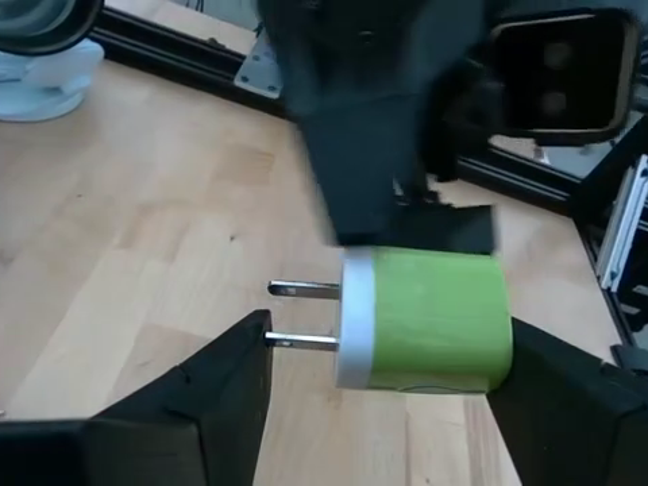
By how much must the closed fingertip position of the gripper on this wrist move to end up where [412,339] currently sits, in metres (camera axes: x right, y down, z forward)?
(0.005, -0.002, -0.025)

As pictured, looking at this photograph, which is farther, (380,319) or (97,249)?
(97,249)

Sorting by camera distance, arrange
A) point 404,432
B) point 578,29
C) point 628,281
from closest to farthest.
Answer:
point 578,29 < point 404,432 < point 628,281

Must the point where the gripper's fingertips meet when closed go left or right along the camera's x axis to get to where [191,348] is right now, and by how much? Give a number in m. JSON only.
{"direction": "left", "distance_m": 0.099}

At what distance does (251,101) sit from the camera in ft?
1.561

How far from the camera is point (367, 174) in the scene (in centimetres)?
9.4

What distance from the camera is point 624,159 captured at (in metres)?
0.476

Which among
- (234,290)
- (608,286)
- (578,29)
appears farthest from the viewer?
(608,286)

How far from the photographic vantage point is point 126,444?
4.4 centimetres

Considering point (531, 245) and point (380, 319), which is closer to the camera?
point (380, 319)

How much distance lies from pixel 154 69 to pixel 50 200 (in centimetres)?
20.7

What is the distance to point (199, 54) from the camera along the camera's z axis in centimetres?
49.1

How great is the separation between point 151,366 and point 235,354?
8.63 inches

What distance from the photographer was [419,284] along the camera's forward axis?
0.088 m

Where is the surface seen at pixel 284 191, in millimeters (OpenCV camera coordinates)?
(-37, -49, 411)

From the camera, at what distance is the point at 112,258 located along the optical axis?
0.312 metres

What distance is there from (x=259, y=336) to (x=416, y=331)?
3.2 centimetres

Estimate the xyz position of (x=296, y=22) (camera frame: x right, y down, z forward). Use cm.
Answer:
(-0.7, -5.7, 11.2)

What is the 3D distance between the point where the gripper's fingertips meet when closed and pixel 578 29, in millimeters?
121

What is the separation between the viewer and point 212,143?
0.424 meters

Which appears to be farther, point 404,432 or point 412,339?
point 404,432

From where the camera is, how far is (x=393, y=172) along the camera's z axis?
0.094m

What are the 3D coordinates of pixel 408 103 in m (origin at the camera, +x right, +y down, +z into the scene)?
(0.019, -0.032, 0.100)

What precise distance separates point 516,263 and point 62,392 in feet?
1.319

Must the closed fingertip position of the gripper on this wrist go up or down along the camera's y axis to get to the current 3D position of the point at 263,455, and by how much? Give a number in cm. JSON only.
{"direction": "down", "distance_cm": 10.5}

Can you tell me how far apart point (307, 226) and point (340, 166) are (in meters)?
0.296

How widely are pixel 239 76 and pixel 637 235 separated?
1.712 feet
